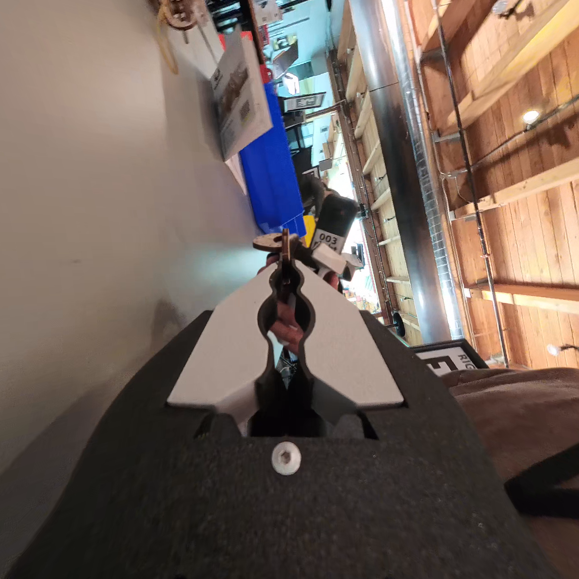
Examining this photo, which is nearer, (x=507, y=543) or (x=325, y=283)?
(x=507, y=543)

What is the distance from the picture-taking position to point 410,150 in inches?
158.38

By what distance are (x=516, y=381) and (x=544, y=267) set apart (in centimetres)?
380.0

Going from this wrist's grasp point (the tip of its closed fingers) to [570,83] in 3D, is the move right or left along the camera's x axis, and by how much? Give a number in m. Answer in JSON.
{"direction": "right", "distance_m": 2.615}

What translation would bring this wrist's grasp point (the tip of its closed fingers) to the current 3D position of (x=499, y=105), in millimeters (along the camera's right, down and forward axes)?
(2593, -2254, 2851)

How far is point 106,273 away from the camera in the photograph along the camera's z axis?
106 millimetres

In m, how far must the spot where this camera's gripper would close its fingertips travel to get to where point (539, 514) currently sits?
0.260

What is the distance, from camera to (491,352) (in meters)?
3.884

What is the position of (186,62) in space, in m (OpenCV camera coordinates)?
(-0.125, -0.276, 0.296)

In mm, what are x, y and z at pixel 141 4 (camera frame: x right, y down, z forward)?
(-126, -243, 207)

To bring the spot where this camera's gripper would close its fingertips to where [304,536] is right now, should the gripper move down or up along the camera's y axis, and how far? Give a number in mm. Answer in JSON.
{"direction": "down", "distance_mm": 55}

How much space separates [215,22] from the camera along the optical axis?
3.398 m

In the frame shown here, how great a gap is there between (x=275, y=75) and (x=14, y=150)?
4474mm

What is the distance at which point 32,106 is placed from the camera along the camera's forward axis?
0.299 feet

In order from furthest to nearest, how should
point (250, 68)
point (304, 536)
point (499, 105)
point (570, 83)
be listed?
1. point (499, 105)
2. point (570, 83)
3. point (250, 68)
4. point (304, 536)

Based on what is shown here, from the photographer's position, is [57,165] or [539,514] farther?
[539,514]

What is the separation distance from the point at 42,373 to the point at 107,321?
0.097 feet

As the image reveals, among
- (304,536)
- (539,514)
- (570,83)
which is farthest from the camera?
(570,83)

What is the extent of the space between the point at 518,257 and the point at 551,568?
439.6cm

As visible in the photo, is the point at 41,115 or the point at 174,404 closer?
the point at 174,404

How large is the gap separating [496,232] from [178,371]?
4626mm

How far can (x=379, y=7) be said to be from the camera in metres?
3.844

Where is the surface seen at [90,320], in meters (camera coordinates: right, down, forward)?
(-0.077, 0.012, 0.094)

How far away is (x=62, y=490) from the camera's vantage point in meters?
0.072

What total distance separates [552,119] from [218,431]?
4.008m

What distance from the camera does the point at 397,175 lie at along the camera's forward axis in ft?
13.669

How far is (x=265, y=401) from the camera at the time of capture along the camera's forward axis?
73 mm
